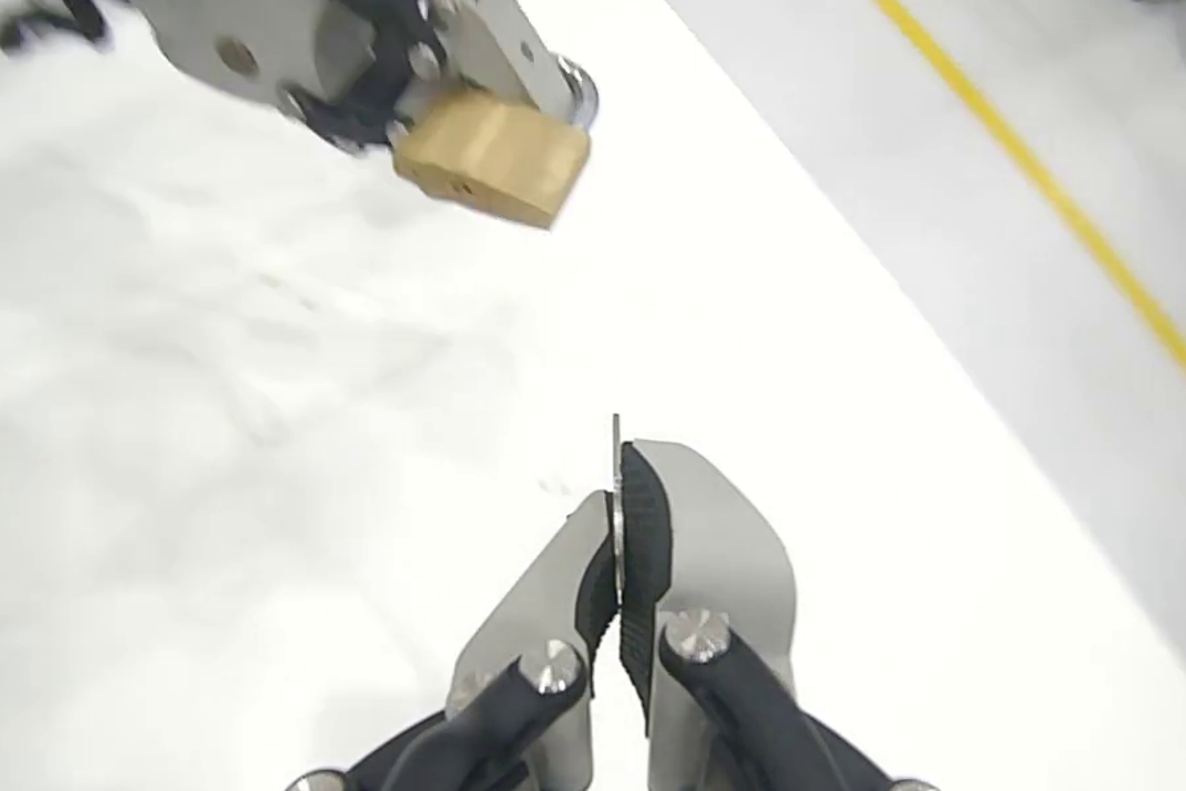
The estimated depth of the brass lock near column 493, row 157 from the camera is 6 in.
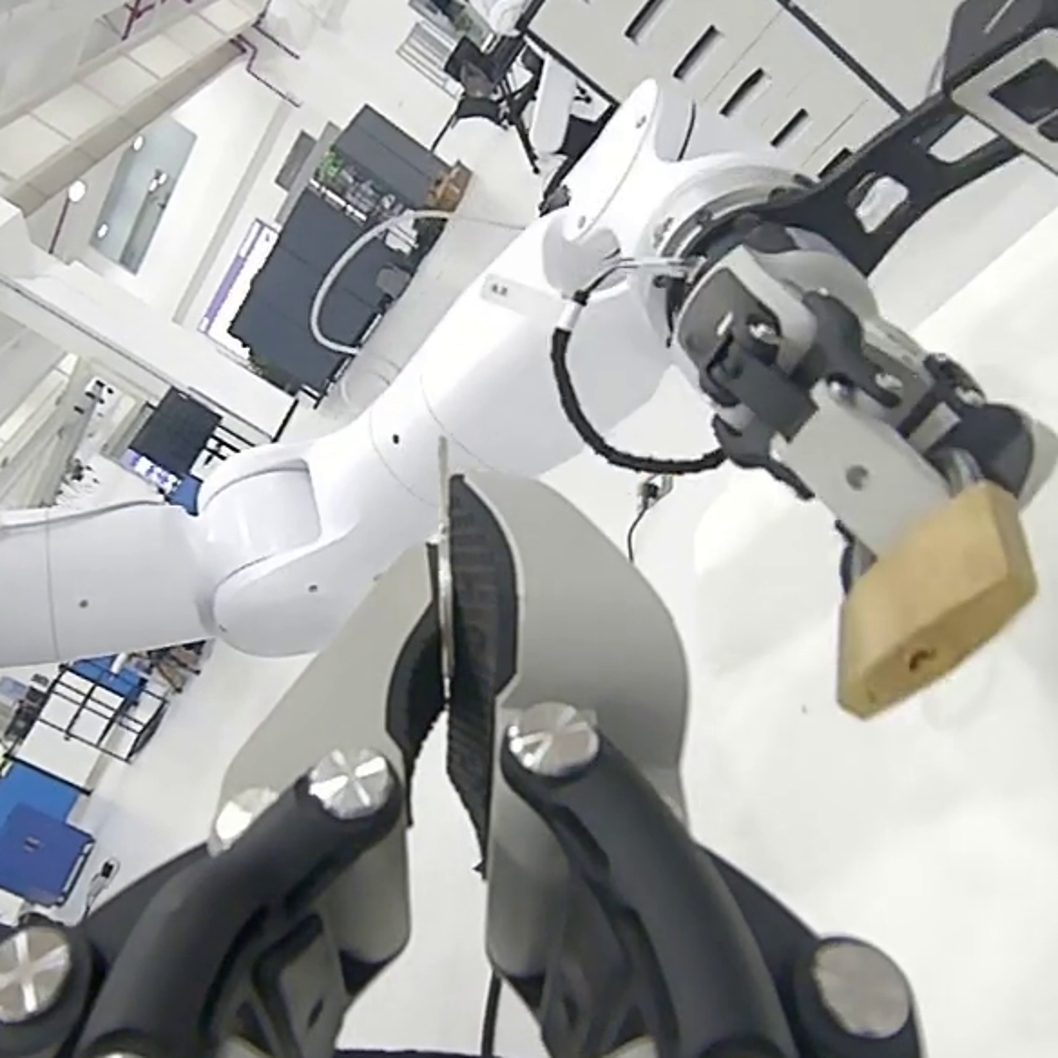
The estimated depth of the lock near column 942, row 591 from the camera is 7 in.
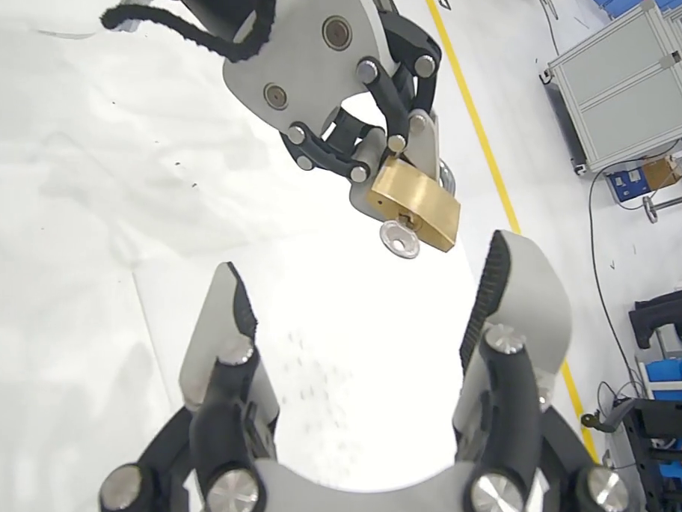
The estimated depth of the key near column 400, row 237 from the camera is 6 in.
